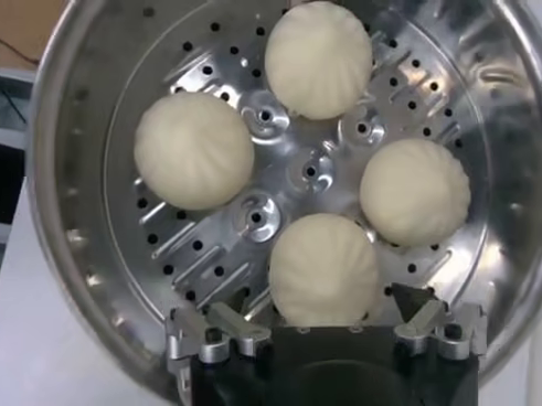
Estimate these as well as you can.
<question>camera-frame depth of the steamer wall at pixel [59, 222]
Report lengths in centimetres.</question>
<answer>18.6</answer>
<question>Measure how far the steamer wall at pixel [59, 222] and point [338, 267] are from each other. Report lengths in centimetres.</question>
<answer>14.6</answer>
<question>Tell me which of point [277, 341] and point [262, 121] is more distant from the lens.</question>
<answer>point [262, 121]</answer>
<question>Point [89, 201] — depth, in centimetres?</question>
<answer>22.9</answer>
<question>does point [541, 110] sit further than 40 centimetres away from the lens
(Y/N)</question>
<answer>N</answer>
